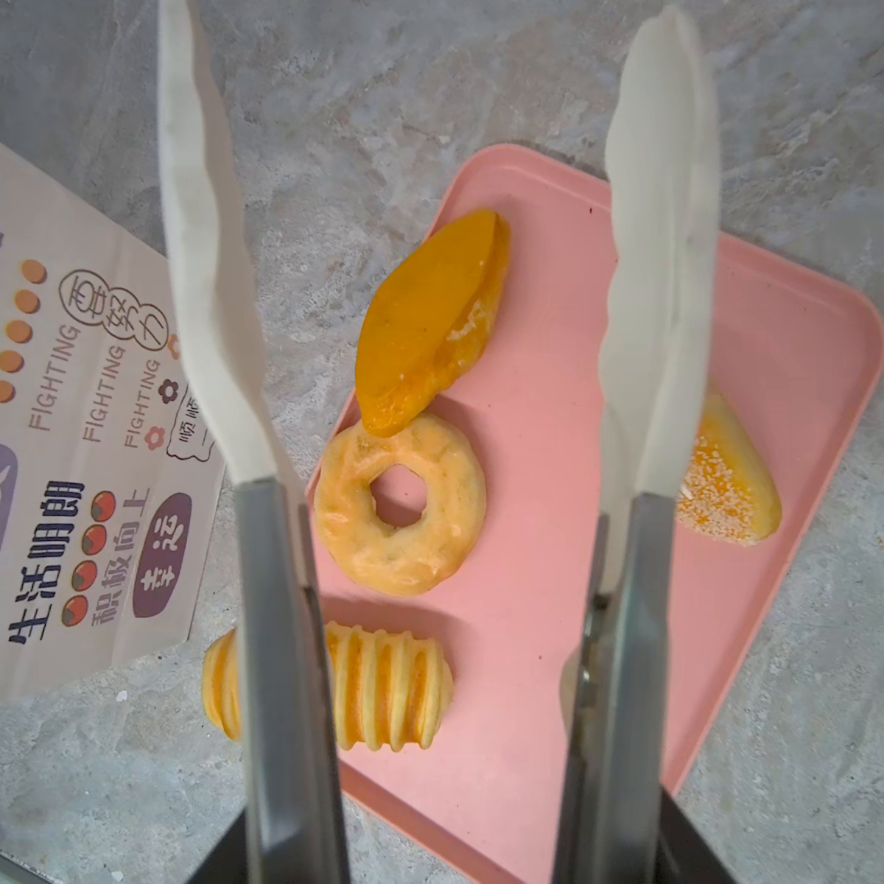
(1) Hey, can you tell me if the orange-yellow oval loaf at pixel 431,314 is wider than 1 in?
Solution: yes
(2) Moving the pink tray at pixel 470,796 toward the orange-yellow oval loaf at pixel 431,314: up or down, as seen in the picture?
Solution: up
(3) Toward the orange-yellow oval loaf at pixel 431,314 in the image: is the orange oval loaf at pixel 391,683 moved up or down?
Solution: up
